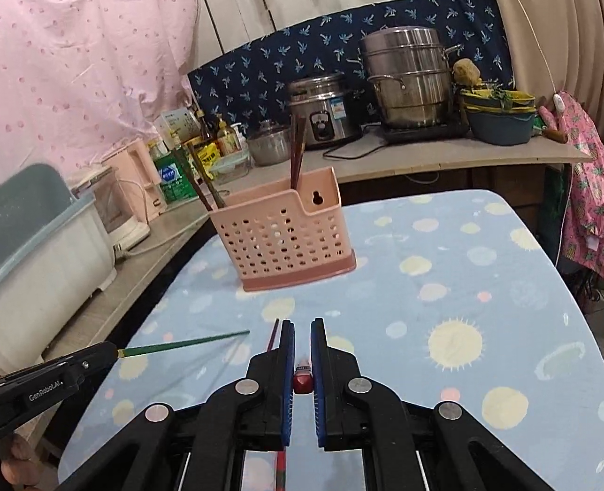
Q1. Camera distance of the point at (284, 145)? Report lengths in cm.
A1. 98.1 cm

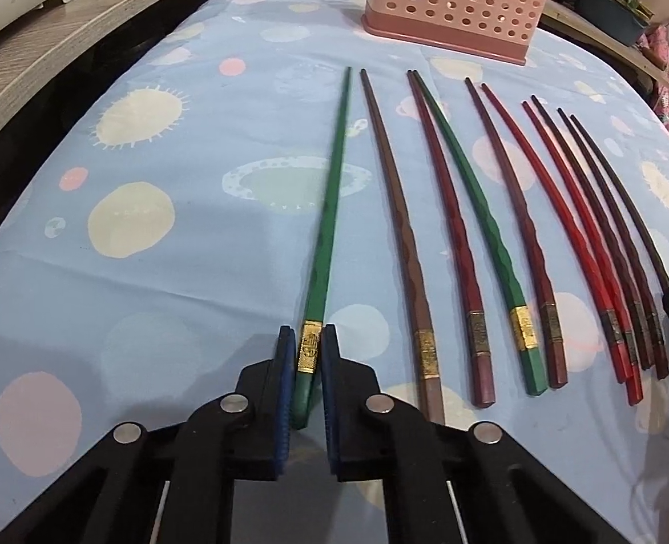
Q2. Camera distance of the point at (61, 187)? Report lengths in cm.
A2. 15.4 cm

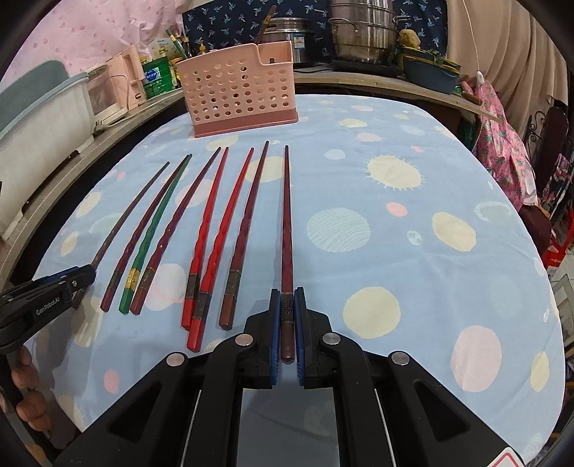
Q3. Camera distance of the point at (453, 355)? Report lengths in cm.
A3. 9.2 cm

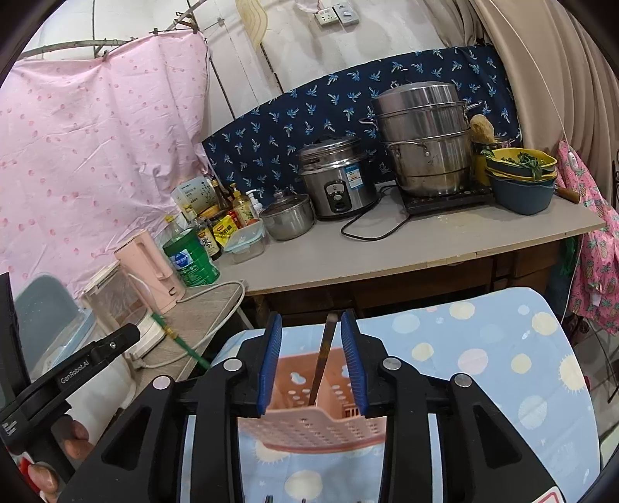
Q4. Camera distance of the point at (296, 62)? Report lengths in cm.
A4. 81.9 cm

